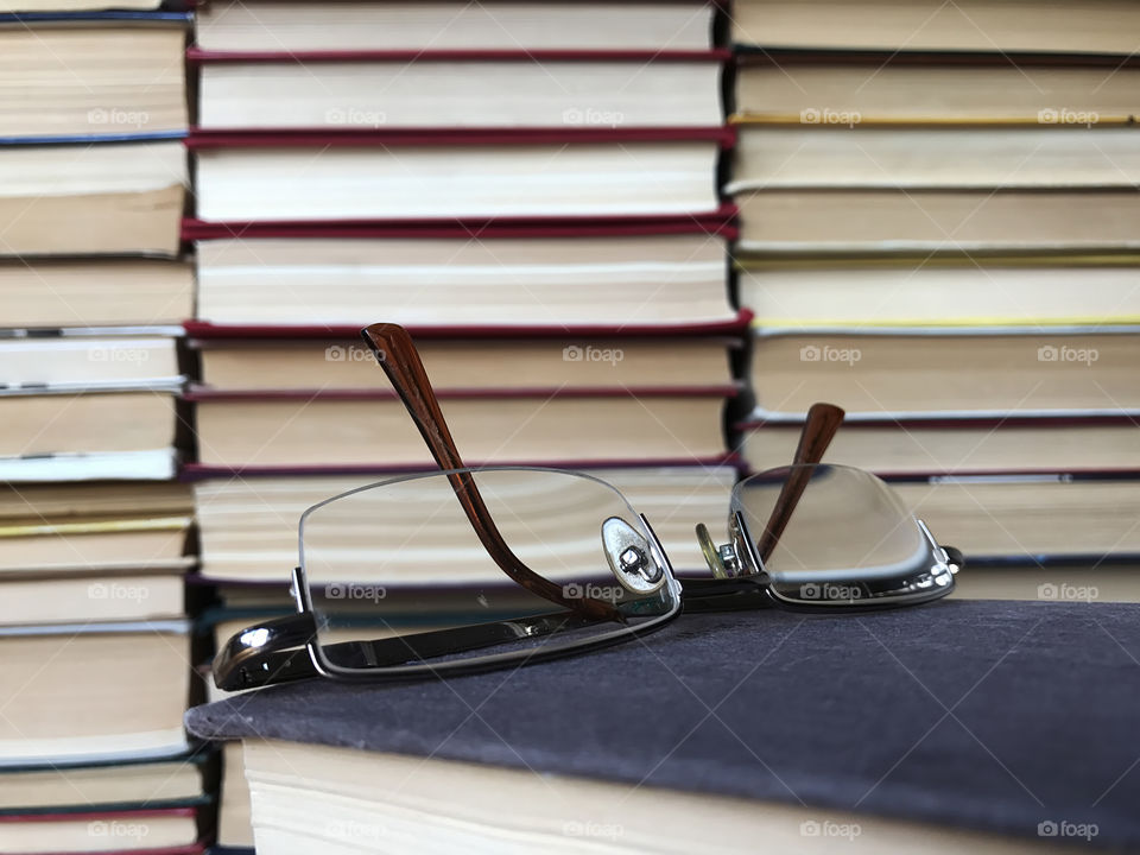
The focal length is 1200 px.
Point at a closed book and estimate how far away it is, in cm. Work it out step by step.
Pixel: (469, 418)
Opposite edges: (198, 432), (721, 428)
Size in pixels = √((721 - 198)² + (432 - 428)²) = 523 px
Actual size ≈ 16.6 cm
Distance = focal length · actual size / size in pixels = 1200 · 16.6 / 523 = 38.1 cm
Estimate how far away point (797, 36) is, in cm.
38.4
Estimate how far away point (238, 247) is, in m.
0.378
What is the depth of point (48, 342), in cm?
38.0
